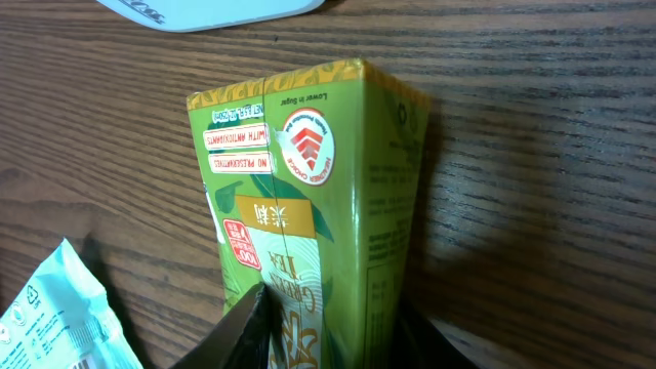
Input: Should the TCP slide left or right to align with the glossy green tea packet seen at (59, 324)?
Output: Left.
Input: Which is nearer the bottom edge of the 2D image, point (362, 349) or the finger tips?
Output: Point (362, 349).
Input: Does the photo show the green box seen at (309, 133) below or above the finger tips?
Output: Above.
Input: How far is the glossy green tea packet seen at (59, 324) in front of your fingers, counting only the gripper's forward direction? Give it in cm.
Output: 3.9 cm.
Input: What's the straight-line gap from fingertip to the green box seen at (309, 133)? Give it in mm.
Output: 54 mm.
